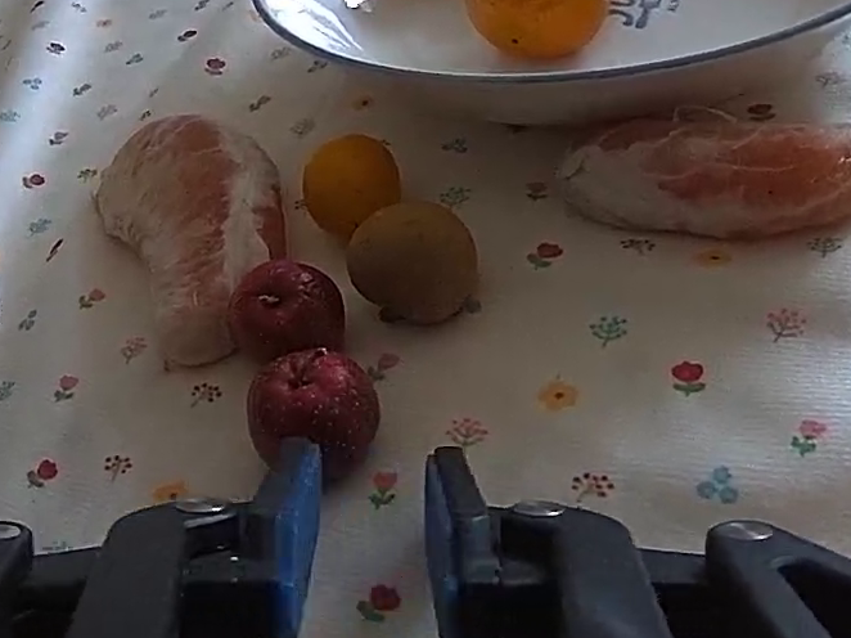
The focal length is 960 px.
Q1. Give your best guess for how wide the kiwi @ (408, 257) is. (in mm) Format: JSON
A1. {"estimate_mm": 27}

